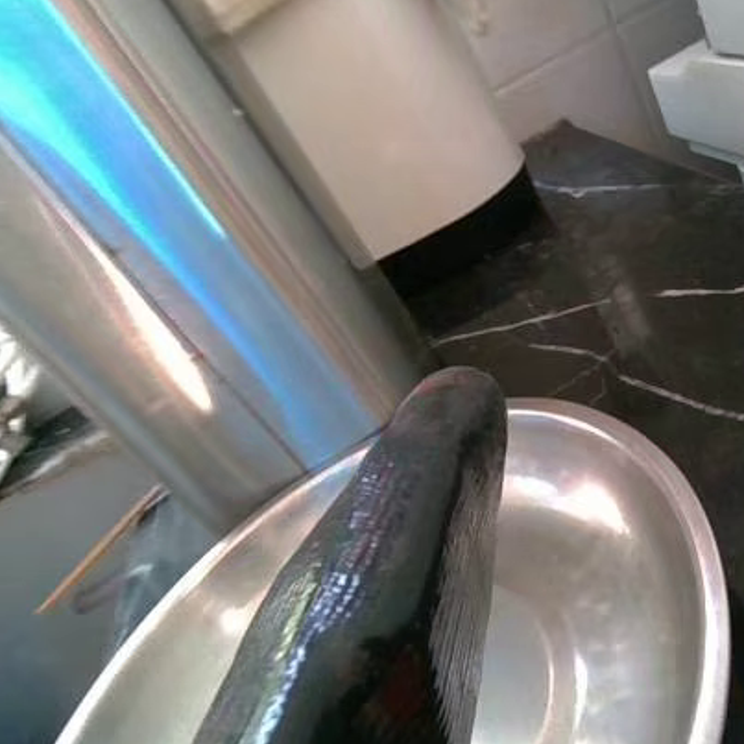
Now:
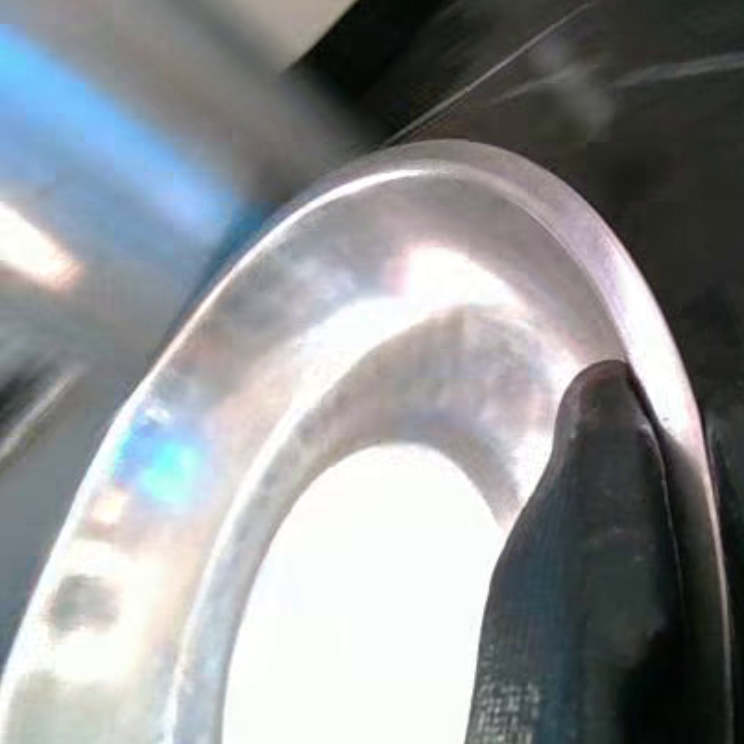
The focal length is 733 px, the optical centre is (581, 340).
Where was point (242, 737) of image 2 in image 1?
out of view
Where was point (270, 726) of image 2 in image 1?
out of view
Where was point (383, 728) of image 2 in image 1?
out of view
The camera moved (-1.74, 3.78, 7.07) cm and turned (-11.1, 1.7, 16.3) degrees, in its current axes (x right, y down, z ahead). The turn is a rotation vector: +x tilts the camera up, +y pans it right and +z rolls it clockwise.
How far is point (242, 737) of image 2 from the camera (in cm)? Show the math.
Match in image 1: out of view, so can't triangulate
Depth by eye ≈ 16.7 cm
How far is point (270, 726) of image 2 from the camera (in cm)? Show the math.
Match in image 1: out of view, so can't triangulate
Depth by eye ≈ 16.3 cm
